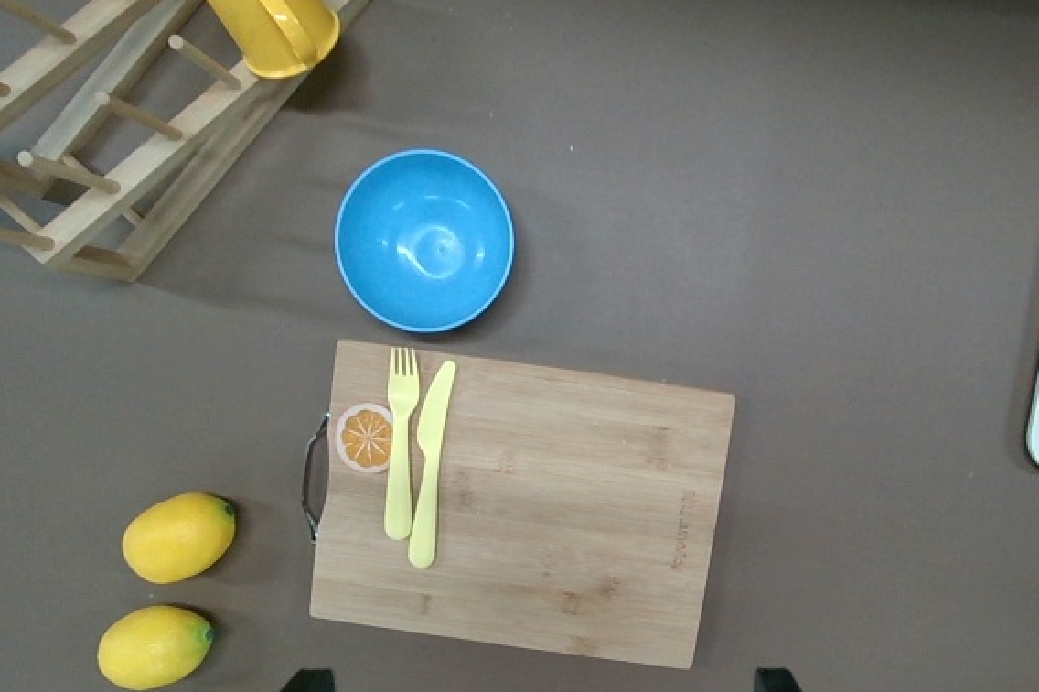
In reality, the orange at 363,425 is 2 inches wide.
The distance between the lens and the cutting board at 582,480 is 23 inches.
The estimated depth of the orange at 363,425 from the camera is 23 inches.
